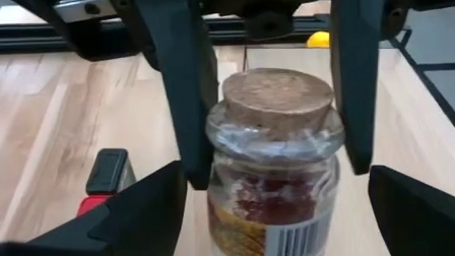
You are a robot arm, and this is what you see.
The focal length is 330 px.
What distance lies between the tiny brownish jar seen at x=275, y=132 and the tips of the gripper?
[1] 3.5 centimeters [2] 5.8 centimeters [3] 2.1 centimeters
1
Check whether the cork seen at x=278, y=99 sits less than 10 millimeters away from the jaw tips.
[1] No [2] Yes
1
